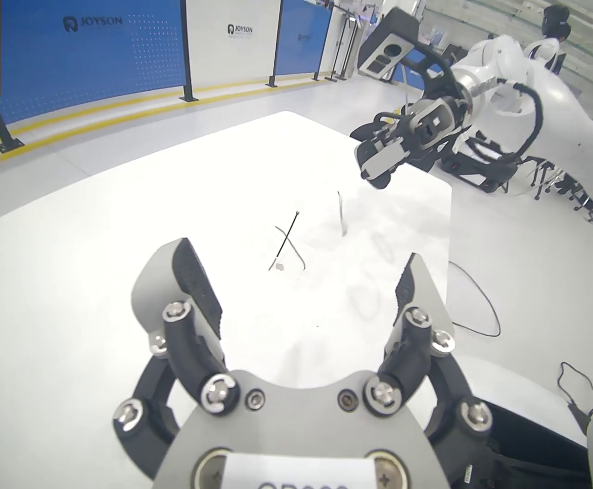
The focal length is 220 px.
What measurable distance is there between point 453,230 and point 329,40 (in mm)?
3889

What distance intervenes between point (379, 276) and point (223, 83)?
3.01 meters

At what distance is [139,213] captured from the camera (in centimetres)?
32.0

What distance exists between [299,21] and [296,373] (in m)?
4.06

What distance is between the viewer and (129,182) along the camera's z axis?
0.36 m

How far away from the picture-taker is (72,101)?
1437 mm

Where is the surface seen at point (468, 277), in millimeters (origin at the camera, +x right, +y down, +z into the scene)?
(980, 195, 1274)

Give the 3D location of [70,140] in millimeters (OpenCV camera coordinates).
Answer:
(-1563, -705, 1376)

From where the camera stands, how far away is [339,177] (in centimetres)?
52.1

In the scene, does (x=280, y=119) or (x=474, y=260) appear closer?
(x=280, y=119)

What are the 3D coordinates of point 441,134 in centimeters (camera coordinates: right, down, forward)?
(14.5, -11.5, 22.4)

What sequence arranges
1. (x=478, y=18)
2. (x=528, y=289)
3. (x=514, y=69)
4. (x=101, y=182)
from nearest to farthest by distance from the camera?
1. (x=514, y=69)
2. (x=101, y=182)
3. (x=528, y=289)
4. (x=478, y=18)

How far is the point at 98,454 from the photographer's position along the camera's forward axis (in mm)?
149

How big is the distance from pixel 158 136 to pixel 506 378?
2.29 metres

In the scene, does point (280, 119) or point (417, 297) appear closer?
point (417, 297)

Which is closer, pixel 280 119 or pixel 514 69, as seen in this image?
pixel 514 69

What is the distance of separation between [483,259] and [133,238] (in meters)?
1.83

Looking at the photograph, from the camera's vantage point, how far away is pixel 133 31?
1499mm

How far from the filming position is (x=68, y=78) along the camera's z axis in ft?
4.40

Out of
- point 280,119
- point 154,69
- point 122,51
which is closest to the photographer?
point 280,119

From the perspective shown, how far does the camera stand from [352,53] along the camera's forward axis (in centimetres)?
405.5

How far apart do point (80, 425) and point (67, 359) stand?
0.06 m

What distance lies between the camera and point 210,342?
0.249ft
